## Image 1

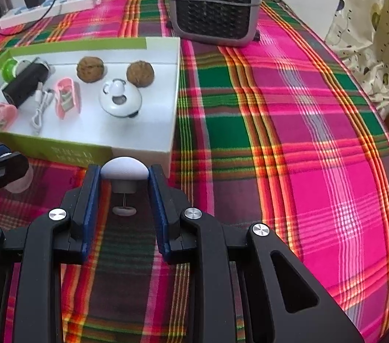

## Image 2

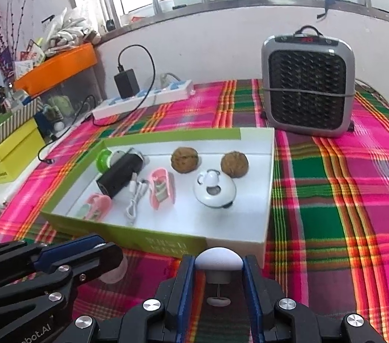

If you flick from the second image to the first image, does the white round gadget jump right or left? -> Left.
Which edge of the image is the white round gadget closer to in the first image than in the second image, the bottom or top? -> Top.
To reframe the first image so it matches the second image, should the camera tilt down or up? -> Up.
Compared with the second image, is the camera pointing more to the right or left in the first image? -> Right.
